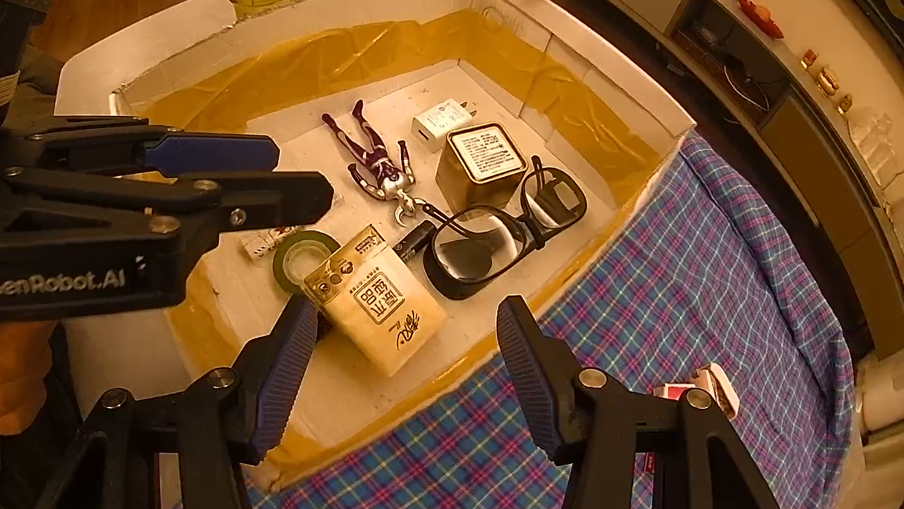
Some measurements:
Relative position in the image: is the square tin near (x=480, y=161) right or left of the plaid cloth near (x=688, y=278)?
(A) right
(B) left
B
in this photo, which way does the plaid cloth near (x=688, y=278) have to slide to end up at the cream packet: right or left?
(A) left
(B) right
A
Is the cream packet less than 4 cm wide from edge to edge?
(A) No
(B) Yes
A
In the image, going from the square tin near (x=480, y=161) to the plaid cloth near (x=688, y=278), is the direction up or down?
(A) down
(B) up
A
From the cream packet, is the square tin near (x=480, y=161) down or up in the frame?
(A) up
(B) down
A
